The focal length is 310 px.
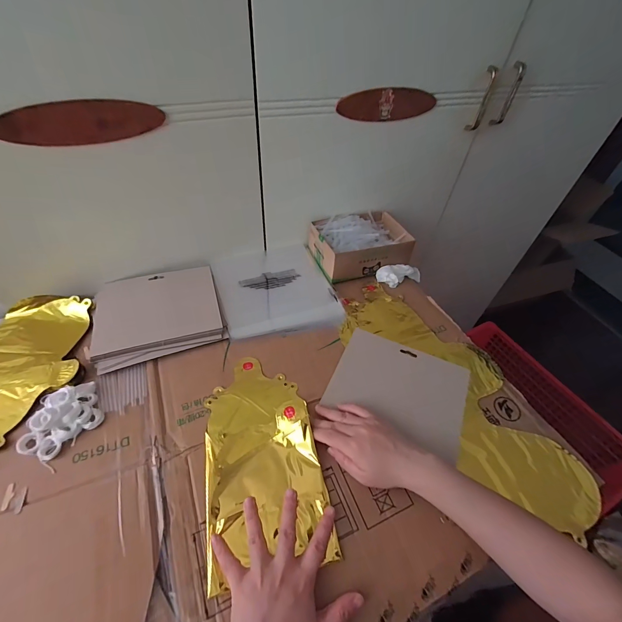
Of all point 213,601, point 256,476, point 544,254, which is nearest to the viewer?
point 213,601

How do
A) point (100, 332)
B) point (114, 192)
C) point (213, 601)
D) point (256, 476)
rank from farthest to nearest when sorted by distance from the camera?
point (114, 192), point (100, 332), point (256, 476), point (213, 601)

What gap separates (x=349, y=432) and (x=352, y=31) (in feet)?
3.098

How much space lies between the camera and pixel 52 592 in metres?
0.305

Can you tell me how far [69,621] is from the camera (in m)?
0.293

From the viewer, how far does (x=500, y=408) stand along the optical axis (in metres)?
0.470

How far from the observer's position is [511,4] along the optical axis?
21.71 inches

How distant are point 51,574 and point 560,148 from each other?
138.5cm

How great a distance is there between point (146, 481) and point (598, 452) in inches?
40.53

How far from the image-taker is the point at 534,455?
0.427 metres

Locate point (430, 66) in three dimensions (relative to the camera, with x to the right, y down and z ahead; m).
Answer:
(0.280, -0.575, 0.734)

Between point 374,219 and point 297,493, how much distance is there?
1.840 ft

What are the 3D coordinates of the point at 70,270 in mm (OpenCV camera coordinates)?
(-417, -70, 540)

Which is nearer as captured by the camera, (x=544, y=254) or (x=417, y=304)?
(x=417, y=304)

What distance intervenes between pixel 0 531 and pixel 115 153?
57.3 cm

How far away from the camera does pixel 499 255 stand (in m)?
1.229

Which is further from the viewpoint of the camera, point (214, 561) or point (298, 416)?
point (298, 416)

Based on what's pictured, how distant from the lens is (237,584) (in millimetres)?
311

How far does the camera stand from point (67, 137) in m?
0.405

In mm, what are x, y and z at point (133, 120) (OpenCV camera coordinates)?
(-242, -260, 426)

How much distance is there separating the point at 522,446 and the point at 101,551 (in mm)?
528

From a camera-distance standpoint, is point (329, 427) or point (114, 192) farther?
point (114, 192)

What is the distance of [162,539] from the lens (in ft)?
1.119
